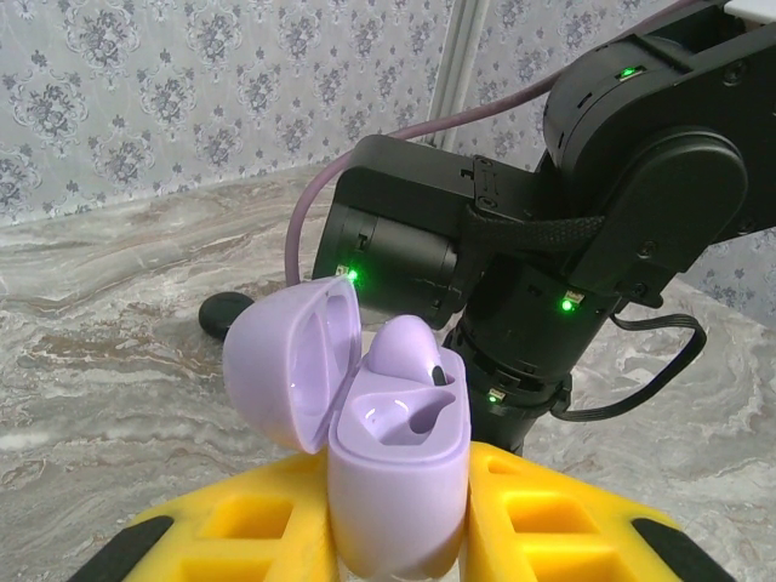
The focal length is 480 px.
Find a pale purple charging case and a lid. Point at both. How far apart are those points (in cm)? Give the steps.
Pale purple charging case: pixel (403, 475), depth ≈ 5.9 cm
Lid: pixel (292, 348), depth ≈ 6.2 cm
Offset in the image plane ≈ 2.1 cm
Depth offset = 6.2 − 5.9 = 0.3 cm
Straight-line distance = √(offset in the image plane² + depth offset²) = √(2.1² + 0.3²) = 2.1 cm
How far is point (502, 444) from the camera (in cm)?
23.3
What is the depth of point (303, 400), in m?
0.07
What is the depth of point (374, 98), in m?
0.75
